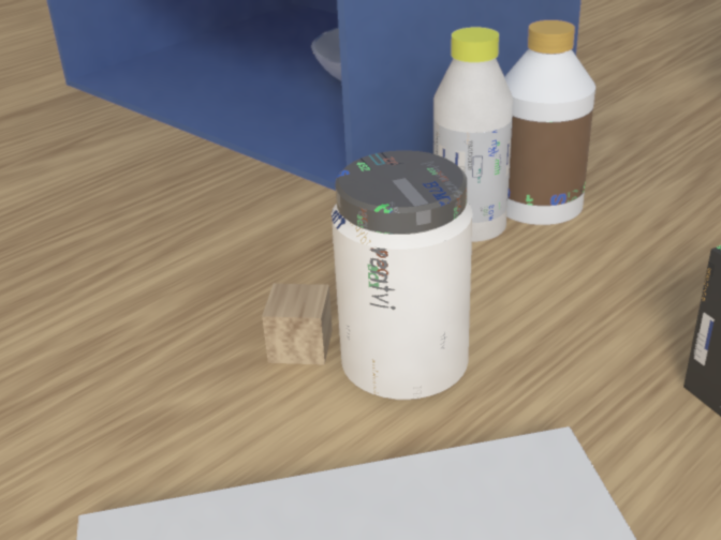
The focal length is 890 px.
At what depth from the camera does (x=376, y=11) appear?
0.627 m

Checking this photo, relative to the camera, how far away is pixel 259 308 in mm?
564

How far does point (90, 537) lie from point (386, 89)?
0.403 meters

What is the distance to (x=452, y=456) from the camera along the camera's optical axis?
40.9 centimetres

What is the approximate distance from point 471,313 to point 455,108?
133 millimetres

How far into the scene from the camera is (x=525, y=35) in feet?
2.571

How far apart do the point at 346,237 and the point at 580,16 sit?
27.75 inches

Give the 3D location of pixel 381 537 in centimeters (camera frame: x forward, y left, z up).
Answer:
(37.2, -0.9, -11.2)

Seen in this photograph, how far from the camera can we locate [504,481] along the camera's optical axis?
395 mm

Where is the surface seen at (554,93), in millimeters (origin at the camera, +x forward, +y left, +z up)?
(587, -128, 116)

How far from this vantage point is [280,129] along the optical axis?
0.782 metres

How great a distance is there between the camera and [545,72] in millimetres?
588

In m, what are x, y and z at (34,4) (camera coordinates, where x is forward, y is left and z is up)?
(1.170, 0.428, 0.349)

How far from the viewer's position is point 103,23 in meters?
0.915

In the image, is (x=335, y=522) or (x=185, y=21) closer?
(x=335, y=522)

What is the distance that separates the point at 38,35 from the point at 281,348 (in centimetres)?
72.0

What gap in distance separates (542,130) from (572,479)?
0.278 meters

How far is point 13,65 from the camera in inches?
38.24

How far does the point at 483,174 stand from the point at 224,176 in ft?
0.762
